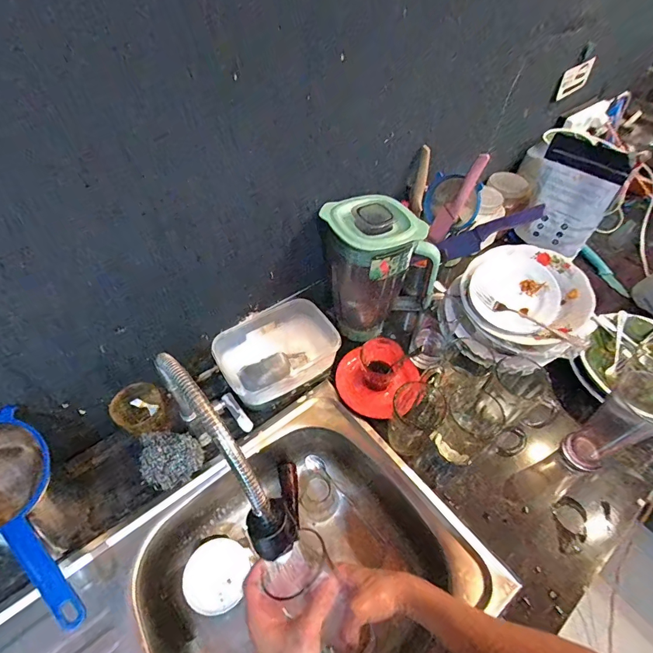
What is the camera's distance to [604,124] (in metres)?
1.012

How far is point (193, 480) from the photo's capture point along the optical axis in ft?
1.970

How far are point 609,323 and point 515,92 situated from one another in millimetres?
508

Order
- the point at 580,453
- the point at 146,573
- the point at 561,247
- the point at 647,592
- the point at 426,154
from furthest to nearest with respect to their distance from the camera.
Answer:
1. the point at 647,592
2. the point at 561,247
3. the point at 426,154
4. the point at 580,453
5. the point at 146,573

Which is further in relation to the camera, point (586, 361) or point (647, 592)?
point (647, 592)

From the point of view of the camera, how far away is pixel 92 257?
0.482 meters

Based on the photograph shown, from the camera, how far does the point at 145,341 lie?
0.576 m

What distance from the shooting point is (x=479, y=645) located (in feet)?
1.328

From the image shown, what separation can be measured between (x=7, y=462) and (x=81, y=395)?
0.376ft

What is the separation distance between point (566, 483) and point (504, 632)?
288mm

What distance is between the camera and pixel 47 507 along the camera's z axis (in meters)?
0.505

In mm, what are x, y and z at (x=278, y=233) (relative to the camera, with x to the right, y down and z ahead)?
(-76, -147, 618)

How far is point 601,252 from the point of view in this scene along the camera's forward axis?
97.5 cm

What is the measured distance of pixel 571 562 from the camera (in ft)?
1.746

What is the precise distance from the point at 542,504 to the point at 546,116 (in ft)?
2.980

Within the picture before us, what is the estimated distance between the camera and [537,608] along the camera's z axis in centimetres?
49.1

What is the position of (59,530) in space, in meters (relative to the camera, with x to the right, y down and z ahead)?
(-0.359, 0.273, 0.521)

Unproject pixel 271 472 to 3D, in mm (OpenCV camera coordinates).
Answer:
(-100, 264, 704)

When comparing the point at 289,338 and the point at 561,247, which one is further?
the point at 561,247

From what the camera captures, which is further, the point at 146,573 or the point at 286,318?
the point at 286,318

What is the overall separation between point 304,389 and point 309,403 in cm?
2.7

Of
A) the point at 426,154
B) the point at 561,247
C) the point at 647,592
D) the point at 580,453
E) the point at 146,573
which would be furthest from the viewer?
the point at 647,592

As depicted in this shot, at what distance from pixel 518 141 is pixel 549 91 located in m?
0.128
